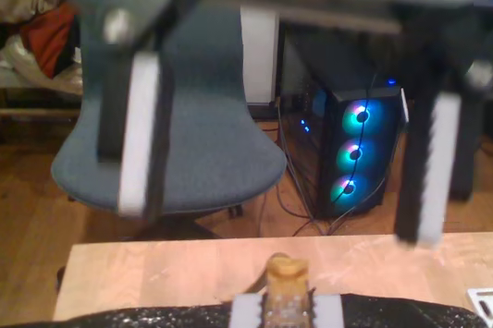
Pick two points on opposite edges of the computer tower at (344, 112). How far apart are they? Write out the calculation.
True size ≈ 57.0 cm
Edge pixels: (344, 35), (344, 212)
Apparent size = 212 - 35 = 177 px
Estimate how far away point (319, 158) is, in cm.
170.1
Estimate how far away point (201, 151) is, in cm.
128.1
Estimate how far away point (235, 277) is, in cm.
66.1
